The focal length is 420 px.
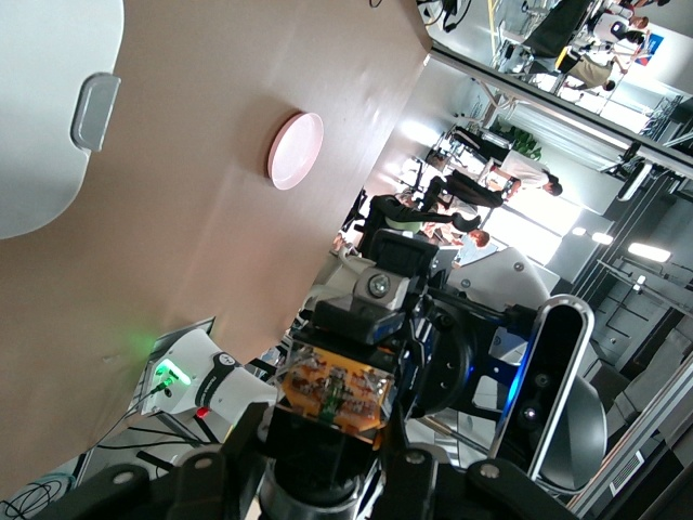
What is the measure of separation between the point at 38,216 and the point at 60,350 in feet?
1.326

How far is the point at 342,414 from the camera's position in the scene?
121mm

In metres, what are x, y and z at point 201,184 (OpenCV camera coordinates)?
(-0.258, -0.139, 0.729)

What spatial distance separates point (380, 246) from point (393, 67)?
1130mm

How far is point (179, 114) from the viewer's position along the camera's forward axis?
60.0 centimetres

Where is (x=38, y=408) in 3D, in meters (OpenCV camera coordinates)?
(-0.504, 0.234, 0.673)

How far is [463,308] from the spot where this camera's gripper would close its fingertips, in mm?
143

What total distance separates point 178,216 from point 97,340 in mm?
252

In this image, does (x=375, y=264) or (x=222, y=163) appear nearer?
(x=375, y=264)

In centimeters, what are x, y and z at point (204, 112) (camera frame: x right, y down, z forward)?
(-22.4, -23.4, 64.1)

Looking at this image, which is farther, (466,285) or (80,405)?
(80,405)

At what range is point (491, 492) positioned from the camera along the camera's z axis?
3.89 inches

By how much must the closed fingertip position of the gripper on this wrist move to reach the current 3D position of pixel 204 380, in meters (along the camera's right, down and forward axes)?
(-0.302, 0.186, 0.731)

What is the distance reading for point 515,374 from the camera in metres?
0.277

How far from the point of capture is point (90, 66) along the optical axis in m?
0.312

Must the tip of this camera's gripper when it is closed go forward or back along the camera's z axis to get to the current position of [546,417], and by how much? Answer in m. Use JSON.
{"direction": "forward", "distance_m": 0.095}

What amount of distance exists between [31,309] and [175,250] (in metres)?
0.246

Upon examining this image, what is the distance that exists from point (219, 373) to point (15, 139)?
27.29 inches

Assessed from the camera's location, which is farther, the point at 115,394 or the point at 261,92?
the point at 115,394

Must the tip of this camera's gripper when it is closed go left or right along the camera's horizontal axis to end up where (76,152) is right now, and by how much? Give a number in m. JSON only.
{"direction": "left", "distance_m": 0.211}

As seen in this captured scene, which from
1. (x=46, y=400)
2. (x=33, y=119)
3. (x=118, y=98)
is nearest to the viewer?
(x=33, y=119)

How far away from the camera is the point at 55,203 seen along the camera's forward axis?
0.344 meters

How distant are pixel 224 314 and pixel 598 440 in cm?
90.1

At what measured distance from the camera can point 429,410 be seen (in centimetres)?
27.6

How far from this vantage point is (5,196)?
309mm

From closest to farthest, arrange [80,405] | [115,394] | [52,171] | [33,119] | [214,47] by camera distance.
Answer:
[33,119]
[52,171]
[214,47]
[80,405]
[115,394]

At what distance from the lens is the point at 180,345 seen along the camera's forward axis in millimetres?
920
